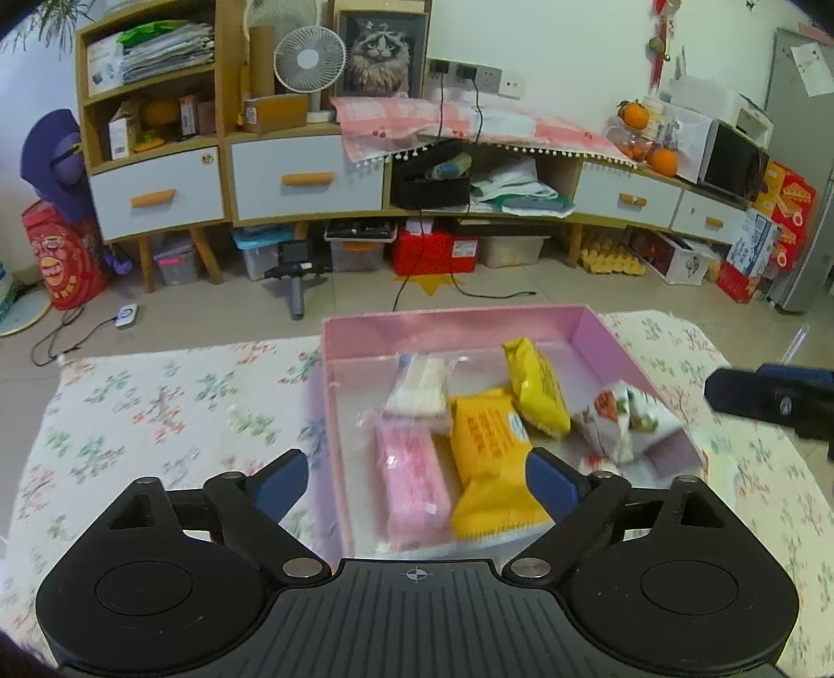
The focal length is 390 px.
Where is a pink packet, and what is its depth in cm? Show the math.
Pixel: (412, 476)
Edge pixels: (384, 486), (443, 478)
Size in pixels = sqrt((443 - 384)^2 + (486 - 478)^2) = 60 px
Physical size: about 3.5 cm
Depth = focal length * physical size / size in pixels = 390 * 3.5 / 60 = 22.8 cm
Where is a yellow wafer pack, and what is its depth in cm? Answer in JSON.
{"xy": [540, 401], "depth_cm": 26.0}
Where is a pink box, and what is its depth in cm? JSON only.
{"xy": [360, 347], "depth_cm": 32.2}
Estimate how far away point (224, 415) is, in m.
0.276
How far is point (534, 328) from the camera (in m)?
0.357
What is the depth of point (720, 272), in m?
1.307
